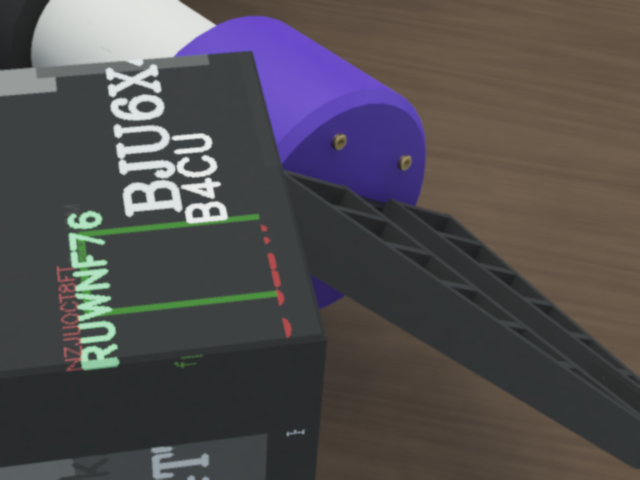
Q: Camera-to-spot at pixel (285, 324) range?
(a) 350 millimeters (b) 219 millimeters
A: b
Q: How far does the spot at pixel (145, 346) lie from the point of view of this shot?
(a) 215 millimeters (b) 435 millimeters
A: a
Q: Work out how far the spot at pixel (219, 222) is from the camera's viewpoint.
(a) 2432 millimeters (b) 234 millimeters (c) 1115 millimeters (d) 511 millimeters
A: b
Q: closer one? the spot at pixel (397, 77) / the spot at pixel (528, 297)
(a) the spot at pixel (528, 297) (b) the spot at pixel (397, 77)
A: a
Q: How far from the spot at pixel (285, 324) is the spot at pixel (397, 77)?
(a) 618 millimeters (b) 373 millimeters
A: b
Q: In three-dimensional space, how far apart are the spot at pixel (499, 56) and the spot at pixel (528, 297)?
(a) 448 millimeters (b) 212 millimeters
A: b
Q: What is the depth value of the spot at pixel (586, 161)?
(a) 1539 millimeters (b) 1092 millimeters (c) 775 millimeters (d) 550 millimeters
A: d
